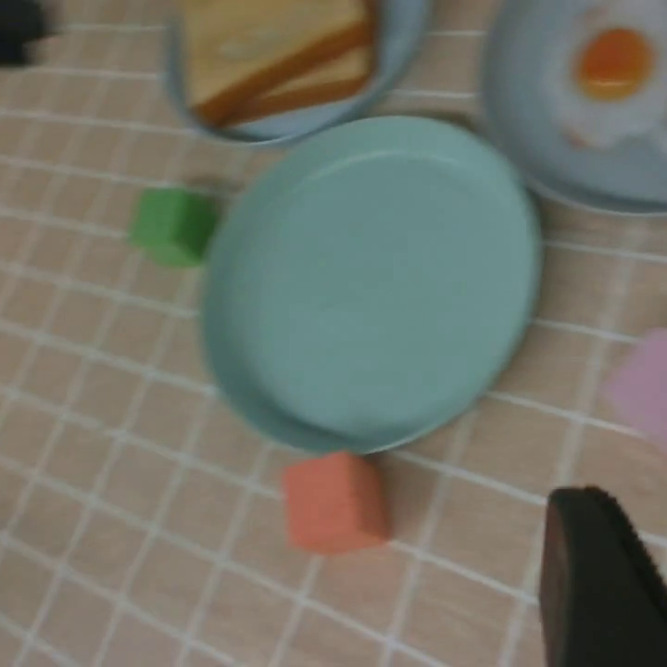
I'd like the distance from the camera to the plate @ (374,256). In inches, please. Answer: 17.3 in.
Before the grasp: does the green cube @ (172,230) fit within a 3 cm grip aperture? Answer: Nope.
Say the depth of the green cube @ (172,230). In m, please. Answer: 0.469 m.
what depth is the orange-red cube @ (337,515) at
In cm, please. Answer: 36.0 cm.
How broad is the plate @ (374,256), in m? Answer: 0.183 m.
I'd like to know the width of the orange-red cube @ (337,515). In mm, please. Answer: 45 mm.
